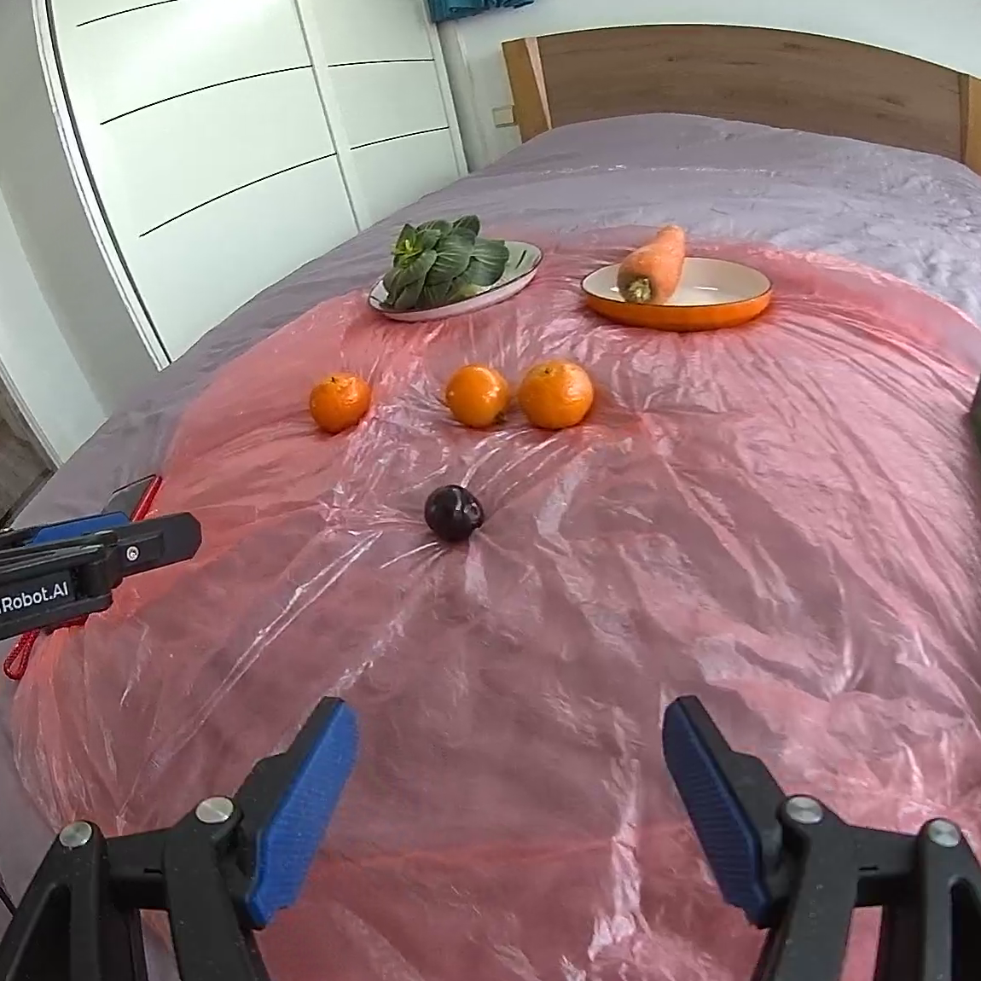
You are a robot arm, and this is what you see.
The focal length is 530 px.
Sweeping across the picture rightward, which of the dark round fruit located at x=455, y=514 or the carrot gets touched first? -> the dark round fruit
If a caption for this image read 'the dark round fruit located at x=455, y=514 is on the left, the carrot is on the right', would the caption contain an error? -> no
Which fits the blank to make this true, farther from or closer to: 'the carrot is ___ the camera than the dark round fruit located at x=455, y=514'? -> farther from
If you scatter-plot the objects' pixel coordinates on matplotlib's default y-up axes without inverting them, which of the dark round fruit located at x=455, y=514 or the carrot is plotted lower? -> the carrot
Suppose the wrist-camera picture is spun 180 degrees. Of the carrot or the dark round fruit located at x=455, y=514, which ends up closer to the image's top? -> the dark round fruit
In a camera frame with z pointing forward, is the z-offset from the carrot to the dark round fruit located at x=455, y=514 positive or negative? -> negative
